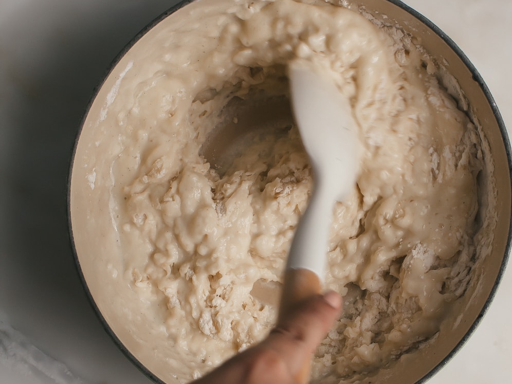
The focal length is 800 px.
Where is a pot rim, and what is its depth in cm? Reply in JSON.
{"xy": [423, 21], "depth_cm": 39.3}
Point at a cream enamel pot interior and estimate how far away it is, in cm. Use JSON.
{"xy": [491, 186], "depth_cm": 44.5}
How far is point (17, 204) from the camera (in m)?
0.467
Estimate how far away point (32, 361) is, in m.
0.469
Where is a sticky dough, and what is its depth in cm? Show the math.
Location: (272, 190)
Edge pixels: (121, 174), (474, 203)
Apparent size = sqrt((474 - 121)**2 + (203 - 174)**2) = 354 px
Physical size ~ 20.9 cm
Depth = focal length * physical size / apparent size = 800 * 20.9 / 354 = 47.2 cm
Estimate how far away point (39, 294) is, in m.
0.467
